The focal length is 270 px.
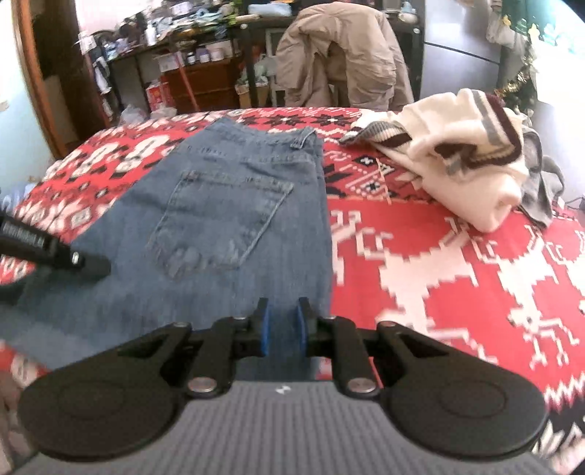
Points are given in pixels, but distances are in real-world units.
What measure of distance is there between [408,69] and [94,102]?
2146mm

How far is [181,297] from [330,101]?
110.6cm

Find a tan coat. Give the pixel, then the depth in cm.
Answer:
[339,54], 84.3 cm

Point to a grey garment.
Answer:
[537,189]

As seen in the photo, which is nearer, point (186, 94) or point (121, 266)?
point (121, 266)

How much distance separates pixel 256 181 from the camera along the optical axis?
0.264 m

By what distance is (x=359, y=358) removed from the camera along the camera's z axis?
0.067 metres

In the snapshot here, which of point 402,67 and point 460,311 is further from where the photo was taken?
point 402,67

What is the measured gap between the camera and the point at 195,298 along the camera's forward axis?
178mm

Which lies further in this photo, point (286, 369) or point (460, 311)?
point (460, 311)

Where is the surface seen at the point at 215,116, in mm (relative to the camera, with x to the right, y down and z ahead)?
(-133, -247, 488)

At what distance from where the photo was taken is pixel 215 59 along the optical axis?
4.694 feet

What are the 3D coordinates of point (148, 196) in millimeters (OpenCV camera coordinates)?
(-143, -48, 265)

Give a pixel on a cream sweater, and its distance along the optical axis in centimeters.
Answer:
(457, 156), 19.5 centimeters

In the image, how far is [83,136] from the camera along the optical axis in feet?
6.757

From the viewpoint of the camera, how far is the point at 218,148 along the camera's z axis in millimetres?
312

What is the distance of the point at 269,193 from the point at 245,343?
18.2 centimetres

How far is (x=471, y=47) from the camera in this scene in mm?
903

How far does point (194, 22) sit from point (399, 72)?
1.278 m

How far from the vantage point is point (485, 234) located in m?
0.213
